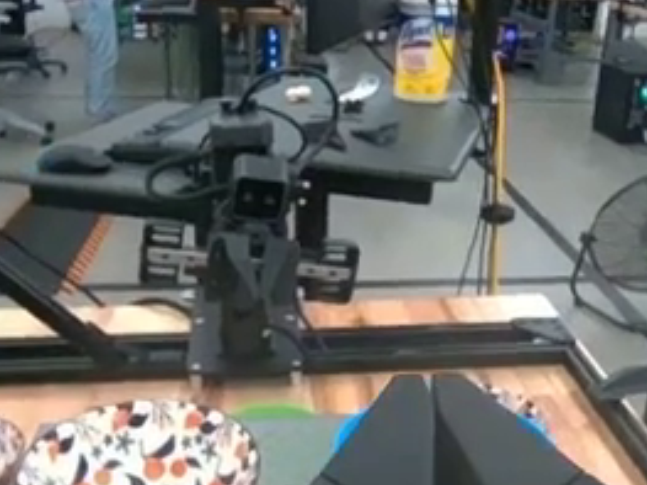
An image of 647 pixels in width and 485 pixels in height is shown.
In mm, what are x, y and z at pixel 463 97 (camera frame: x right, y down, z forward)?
(274, -281, 1551)

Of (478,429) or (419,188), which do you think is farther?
(419,188)

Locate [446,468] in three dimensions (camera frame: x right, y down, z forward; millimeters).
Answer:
(13, 24, 83)

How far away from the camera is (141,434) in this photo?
1.469 ft

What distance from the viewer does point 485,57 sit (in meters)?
1.49

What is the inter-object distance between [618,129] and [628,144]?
121mm

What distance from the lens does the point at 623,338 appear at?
279.5 cm

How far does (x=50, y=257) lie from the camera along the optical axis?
3.07 metres

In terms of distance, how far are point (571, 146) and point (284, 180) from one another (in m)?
4.84

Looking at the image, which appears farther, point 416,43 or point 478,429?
point 416,43

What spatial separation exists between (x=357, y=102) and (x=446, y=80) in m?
0.18

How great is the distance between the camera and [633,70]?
5.12 meters

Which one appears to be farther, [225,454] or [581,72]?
[581,72]

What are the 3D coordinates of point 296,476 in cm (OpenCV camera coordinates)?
(-1.6, 14.2, 48.2)

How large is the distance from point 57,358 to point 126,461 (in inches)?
18.06

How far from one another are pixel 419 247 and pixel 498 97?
1951 millimetres

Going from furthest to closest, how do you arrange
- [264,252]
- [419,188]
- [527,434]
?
[419,188], [264,252], [527,434]

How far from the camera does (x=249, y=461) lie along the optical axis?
0.41m

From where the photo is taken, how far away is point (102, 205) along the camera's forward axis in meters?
1.28

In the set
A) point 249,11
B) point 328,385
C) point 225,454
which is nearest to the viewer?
point 225,454

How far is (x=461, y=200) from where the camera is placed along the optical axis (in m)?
4.07

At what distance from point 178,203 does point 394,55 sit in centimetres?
61.1

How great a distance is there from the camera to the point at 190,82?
4.11m
